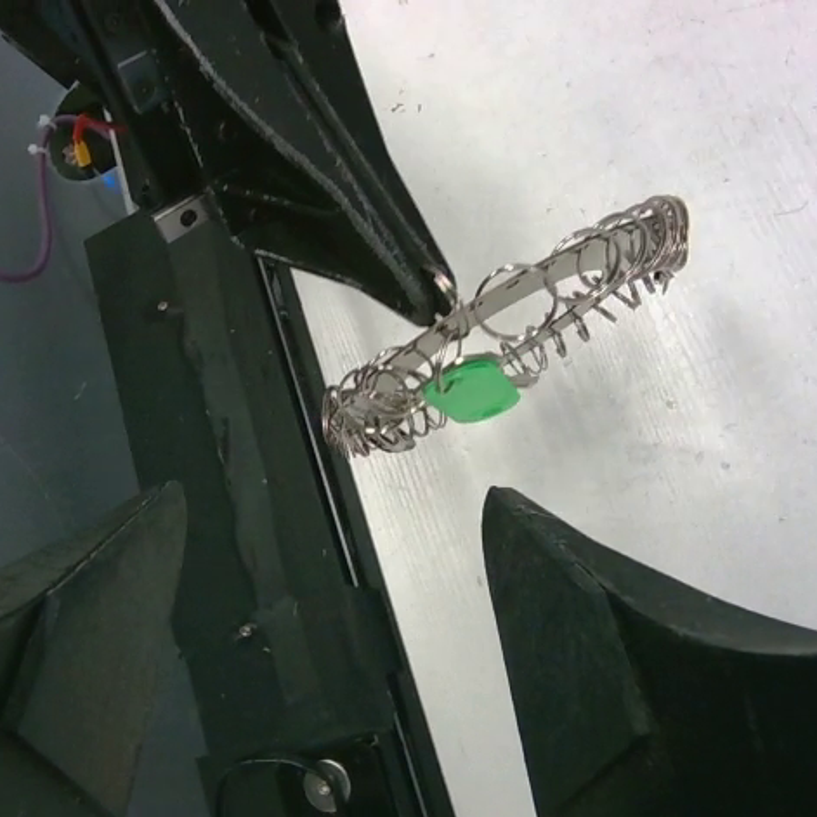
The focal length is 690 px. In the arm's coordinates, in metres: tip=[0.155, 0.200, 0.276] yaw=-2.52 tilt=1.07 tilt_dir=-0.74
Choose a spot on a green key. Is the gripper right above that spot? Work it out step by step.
Green key: pixel (476, 391)
Going straight down, the gripper lands at: (498, 517)
Error right in the image ≈ 0.026 m, after correcting for the viewing angle (in raw pixels, the point is left of the landing spot)
Error up in the image ≈ 0.029 m
Image right, in the arm's axes = (cos(yaw), sin(yaw)) = (cos(-2.52), sin(-2.52)) = (-0.813, -0.582)
Image up, in the arm's axes = (-sin(yaw), cos(yaw)) = (0.582, -0.813)
Move = error right · image right + error up · image up = 0.026 · (-0.813, -0.582) + 0.029 · (0.582, -0.813) = (-0.004, -0.039) m
Goal = tip + move = (0.155, 0.200) + (-0.004, -0.039) = (0.151, 0.161) m
Distance to move = √((-0.004)² + (-0.039)²) = 0.039 m
Lined up (within 0.02 m)? 0.039 ≥ 0.02, so no
